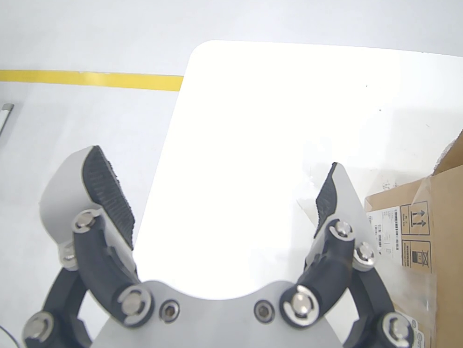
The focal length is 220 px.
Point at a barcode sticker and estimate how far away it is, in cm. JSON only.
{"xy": [384, 221], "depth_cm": 28.4}
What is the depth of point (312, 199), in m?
0.370
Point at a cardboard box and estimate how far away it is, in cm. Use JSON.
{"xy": [452, 217], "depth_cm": 16.1}
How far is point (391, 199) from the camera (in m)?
0.273
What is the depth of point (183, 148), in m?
0.437
